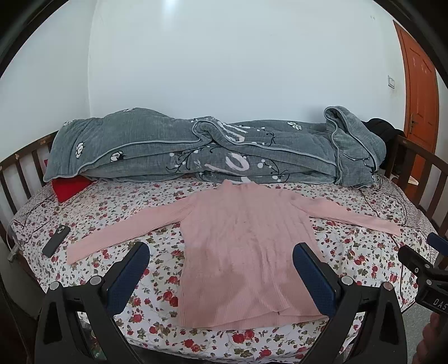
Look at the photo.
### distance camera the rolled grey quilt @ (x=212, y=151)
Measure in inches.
26.3 in.

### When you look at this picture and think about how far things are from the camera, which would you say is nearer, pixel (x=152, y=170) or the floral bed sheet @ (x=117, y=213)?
The floral bed sheet @ (x=117, y=213).

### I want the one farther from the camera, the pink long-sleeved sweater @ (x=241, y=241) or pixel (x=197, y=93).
Pixel (x=197, y=93).

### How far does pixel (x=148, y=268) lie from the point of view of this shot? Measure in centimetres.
33.8 cm.

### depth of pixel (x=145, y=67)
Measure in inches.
29.2 in.

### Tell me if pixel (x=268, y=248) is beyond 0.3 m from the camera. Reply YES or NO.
YES.

